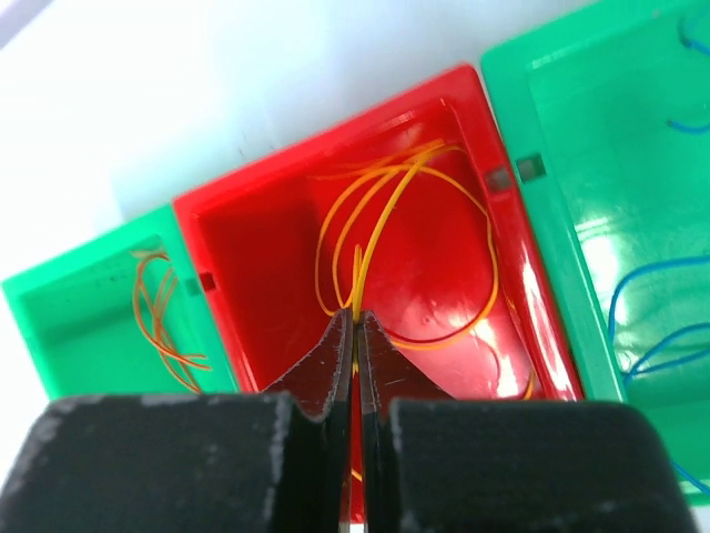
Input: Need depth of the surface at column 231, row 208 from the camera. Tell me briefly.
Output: 17.1cm from the camera.
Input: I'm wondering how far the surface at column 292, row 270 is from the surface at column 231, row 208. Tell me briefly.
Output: I get 5.8cm.
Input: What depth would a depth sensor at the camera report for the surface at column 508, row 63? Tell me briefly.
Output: The surface at column 508, row 63 sits about 12.0cm away.
